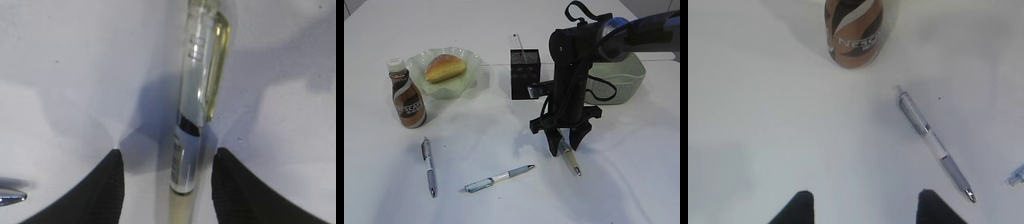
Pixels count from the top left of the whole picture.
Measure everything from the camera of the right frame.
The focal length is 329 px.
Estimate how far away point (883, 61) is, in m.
0.386
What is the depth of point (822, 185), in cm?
34.5
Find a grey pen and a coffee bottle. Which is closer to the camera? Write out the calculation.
Grey pen: at (933, 145), depth: about 35.5 cm
Coffee bottle: at (853, 24), depth: about 29.6 cm
Compare the depths: 29.6 < 35.5
Answer: coffee bottle
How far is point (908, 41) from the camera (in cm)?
39.4
